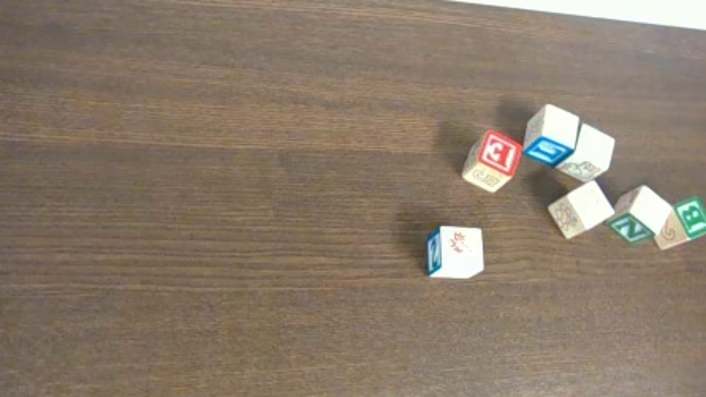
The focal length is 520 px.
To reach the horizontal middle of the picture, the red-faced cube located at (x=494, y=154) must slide left.
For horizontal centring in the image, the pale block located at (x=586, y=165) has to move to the left.
